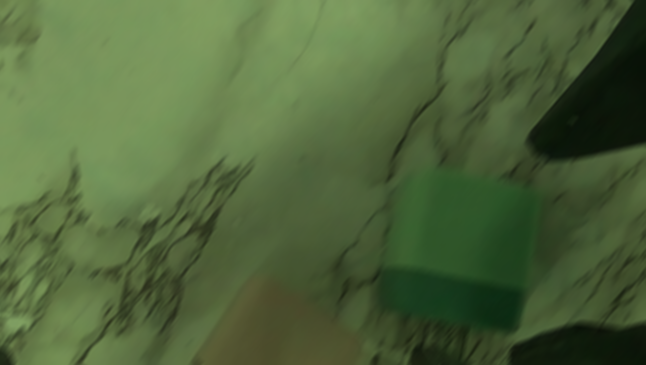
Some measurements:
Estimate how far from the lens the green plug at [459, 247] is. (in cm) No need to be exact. 21 centimeters
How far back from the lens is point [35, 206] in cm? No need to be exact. 22 centimeters
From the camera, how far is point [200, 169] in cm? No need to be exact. 23 centimeters
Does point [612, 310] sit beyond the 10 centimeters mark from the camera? Yes
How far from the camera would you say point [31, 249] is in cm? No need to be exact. 22 centimeters
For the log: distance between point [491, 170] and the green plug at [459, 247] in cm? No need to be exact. 4 centimeters
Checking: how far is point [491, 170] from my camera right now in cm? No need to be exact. 25 centimeters
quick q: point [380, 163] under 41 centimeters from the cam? Yes
